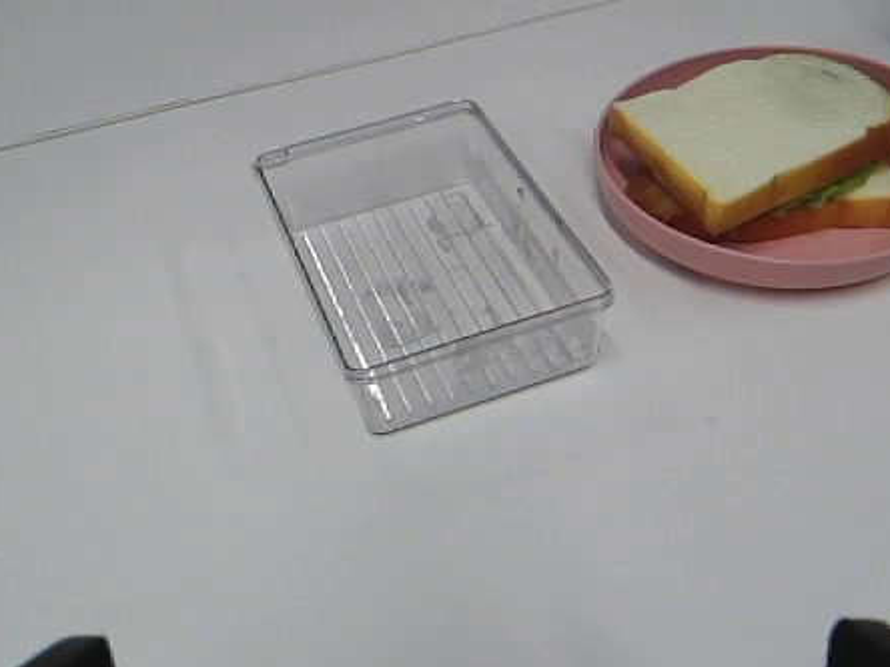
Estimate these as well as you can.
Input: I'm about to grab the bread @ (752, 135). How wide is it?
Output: 13.8 cm.
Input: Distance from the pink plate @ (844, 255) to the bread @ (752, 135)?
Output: 8.1 cm.
